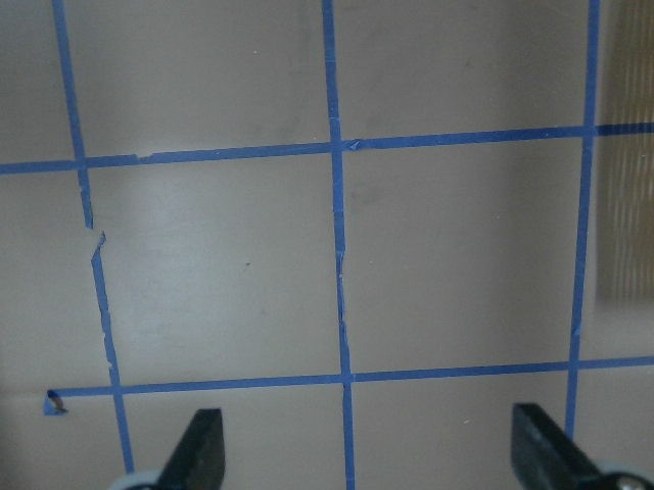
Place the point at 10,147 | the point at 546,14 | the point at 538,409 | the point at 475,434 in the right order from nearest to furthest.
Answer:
1. the point at 538,409
2. the point at 546,14
3. the point at 10,147
4. the point at 475,434

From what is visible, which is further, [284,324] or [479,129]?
[284,324]

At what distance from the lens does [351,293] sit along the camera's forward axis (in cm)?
48.4

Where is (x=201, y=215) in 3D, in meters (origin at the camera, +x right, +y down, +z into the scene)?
(-0.125, -0.029, 0.468)

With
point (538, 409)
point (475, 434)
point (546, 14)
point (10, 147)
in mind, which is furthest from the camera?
point (475, 434)

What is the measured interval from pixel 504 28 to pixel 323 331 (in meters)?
0.336

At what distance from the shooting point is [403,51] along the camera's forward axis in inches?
17.05

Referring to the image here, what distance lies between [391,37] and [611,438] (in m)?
0.483

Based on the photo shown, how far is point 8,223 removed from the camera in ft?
1.543

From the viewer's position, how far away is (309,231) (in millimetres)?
470

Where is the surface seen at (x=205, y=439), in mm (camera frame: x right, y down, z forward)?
(-33, 52, 126)

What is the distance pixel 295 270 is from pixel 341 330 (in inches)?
3.14

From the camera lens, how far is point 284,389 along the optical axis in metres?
0.508

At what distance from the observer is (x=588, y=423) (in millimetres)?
515

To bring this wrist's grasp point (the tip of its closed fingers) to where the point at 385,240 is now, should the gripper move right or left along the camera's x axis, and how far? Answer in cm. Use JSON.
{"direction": "right", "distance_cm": 4.4}

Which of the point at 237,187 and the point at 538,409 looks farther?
the point at 237,187

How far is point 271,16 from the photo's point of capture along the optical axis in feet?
1.403

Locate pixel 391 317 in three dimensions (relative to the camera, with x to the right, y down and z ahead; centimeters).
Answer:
(6.5, 7.5, 48.9)

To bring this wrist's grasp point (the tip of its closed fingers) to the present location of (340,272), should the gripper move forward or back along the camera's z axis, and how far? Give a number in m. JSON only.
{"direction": "forward", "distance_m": 0.319}

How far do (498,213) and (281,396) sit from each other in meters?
0.294

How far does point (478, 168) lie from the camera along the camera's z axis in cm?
45.6

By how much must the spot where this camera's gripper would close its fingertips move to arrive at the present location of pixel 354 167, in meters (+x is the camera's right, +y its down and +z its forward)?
(0.012, -0.132, 0.296)

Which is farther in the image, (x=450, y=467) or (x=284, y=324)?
(x=450, y=467)

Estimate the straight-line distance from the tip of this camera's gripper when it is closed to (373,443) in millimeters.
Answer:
397

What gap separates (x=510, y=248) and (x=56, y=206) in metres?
0.450

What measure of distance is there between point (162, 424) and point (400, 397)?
10.22 inches

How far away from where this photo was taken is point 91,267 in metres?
0.480
